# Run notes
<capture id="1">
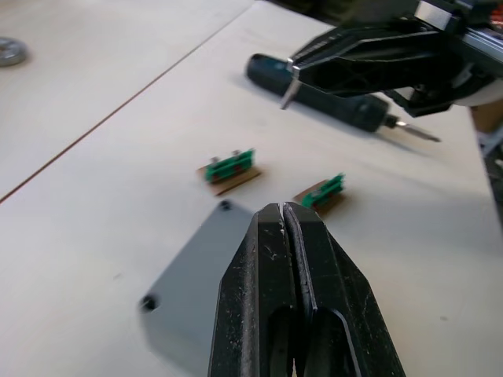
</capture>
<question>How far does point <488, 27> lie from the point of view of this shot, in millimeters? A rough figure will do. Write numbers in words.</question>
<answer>one hundred forty-five millimetres</answer>
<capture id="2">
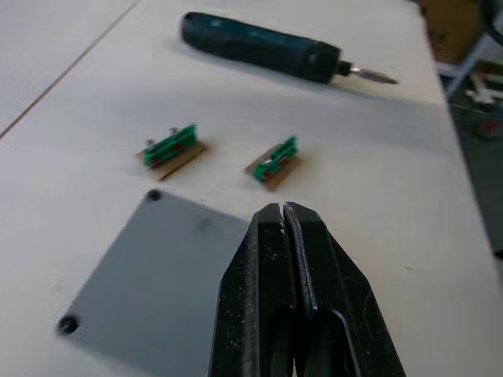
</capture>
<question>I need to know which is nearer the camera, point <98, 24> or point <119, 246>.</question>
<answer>point <119, 246></answer>
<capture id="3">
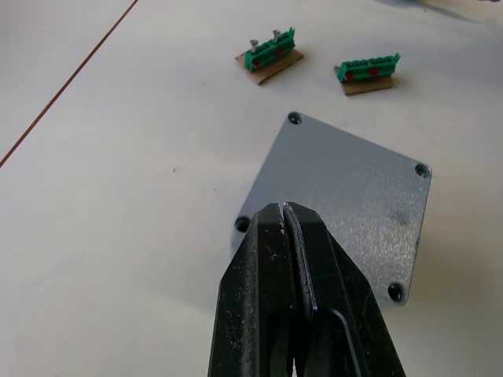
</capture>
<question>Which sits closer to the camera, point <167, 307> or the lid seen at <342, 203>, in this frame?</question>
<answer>the lid seen at <342, 203></answer>
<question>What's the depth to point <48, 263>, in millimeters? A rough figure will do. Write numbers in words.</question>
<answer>one hundred sixty-five millimetres</answer>
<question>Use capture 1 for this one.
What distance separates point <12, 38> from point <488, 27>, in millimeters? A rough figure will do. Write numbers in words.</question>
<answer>four hundred twenty millimetres</answer>
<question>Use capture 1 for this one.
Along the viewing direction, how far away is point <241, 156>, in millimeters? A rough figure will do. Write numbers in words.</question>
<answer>two hundred sixty-eight millimetres</answer>
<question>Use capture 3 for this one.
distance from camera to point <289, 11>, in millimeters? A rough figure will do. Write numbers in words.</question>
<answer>two hundred seventy-six millimetres</answer>
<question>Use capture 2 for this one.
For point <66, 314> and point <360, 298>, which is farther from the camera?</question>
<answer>point <66, 314></answer>
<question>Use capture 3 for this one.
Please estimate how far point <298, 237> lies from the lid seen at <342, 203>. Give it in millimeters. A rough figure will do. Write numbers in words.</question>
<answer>sixty-three millimetres</answer>
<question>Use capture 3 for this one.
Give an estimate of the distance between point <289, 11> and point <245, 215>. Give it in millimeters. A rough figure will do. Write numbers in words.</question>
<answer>two hundred thirty-two millimetres</answer>
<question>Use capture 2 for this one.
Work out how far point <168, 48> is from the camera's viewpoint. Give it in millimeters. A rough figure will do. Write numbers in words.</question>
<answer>three hundred thirty-two millimetres</answer>
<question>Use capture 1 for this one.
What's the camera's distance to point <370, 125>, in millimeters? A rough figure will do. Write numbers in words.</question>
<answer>three hundred forty-four millimetres</answer>
